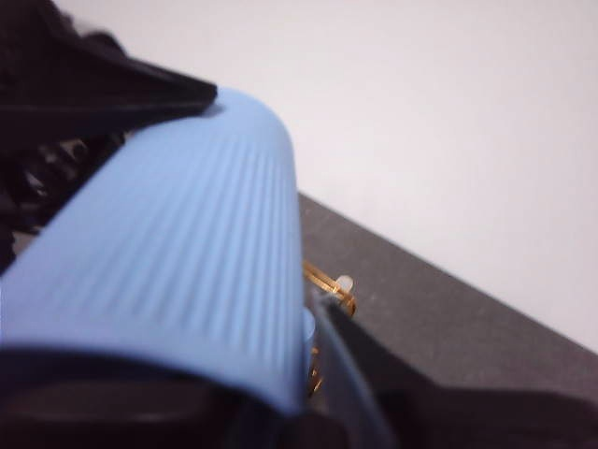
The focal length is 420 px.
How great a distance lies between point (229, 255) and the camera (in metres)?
0.091

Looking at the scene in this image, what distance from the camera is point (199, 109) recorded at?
0.506 ft

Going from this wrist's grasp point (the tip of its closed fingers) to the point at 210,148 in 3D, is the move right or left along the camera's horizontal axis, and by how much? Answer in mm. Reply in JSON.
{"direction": "left", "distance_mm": 29}

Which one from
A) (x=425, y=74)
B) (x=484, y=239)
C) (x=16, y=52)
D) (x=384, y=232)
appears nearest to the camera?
(x=16, y=52)

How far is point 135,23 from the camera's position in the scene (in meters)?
0.914

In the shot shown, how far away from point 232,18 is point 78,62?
0.770m

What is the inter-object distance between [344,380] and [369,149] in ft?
2.441

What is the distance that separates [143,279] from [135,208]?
2.3 cm

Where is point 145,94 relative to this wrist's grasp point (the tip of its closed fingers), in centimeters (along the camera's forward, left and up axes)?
(0.8, 5.4, 6.9)

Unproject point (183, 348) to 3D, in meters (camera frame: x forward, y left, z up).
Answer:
(0.070, 0.020, -0.021)

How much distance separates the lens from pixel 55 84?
0.422 ft

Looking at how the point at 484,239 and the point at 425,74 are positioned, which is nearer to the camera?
the point at 425,74

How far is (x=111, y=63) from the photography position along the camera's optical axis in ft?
0.440

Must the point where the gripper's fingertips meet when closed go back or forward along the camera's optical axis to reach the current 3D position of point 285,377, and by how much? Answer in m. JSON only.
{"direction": "back", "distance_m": 0.056}

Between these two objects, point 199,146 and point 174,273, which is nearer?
point 174,273

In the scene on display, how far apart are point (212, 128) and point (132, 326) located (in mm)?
88

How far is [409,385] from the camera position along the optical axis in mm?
81

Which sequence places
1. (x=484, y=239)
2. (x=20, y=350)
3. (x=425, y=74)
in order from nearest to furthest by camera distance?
1. (x=20, y=350)
2. (x=425, y=74)
3. (x=484, y=239)

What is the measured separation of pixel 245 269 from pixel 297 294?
0.053ft

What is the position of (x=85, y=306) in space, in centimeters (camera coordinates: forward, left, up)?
(7.1, 3.7, -1.4)

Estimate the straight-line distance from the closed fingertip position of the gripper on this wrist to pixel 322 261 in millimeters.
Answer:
609

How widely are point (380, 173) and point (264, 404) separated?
0.762m

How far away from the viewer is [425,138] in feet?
2.465

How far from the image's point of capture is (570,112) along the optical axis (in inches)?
25.37

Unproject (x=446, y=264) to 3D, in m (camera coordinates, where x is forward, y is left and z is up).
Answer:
(0.835, -0.276, -0.081)

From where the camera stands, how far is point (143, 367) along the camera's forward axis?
6.9cm

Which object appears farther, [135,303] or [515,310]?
[515,310]
